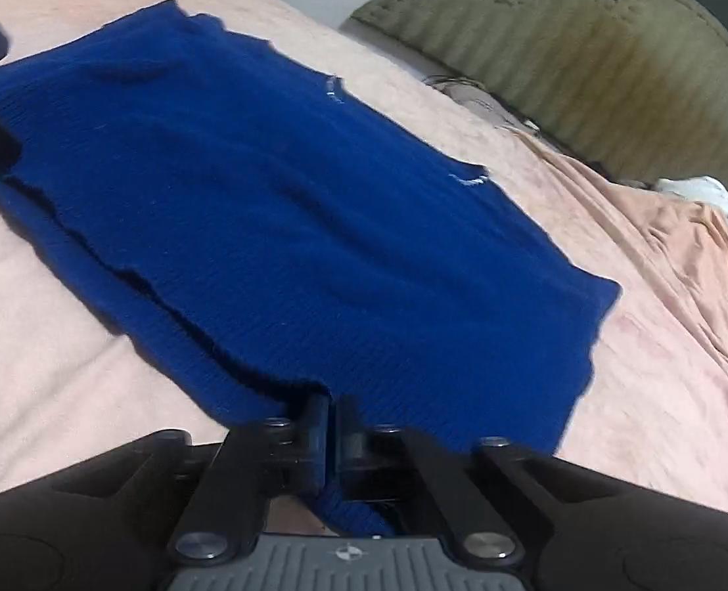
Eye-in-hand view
Tell me which of pixel (395, 258) and pixel (526, 97) is more distant from the lens.
Answer:
Pixel (526, 97)
Who's farther from the camera here, pixel (412, 358) or pixel (705, 144)?
Answer:
Pixel (705, 144)
How far from pixel (526, 97) is pixel (705, 144)?
Answer:
75.8 cm
What's the range from the camera to pixel (122, 293)?
Answer:
15.2 cm
From this vantage point, how far off is pixel (324, 521)?
Answer:
12.2 cm
What is the depth value of pixel (46, 432)?
Answer:
10.8 cm
Distance between pixel (395, 258) and pixel (122, 293) please
Answer:
13.0 cm
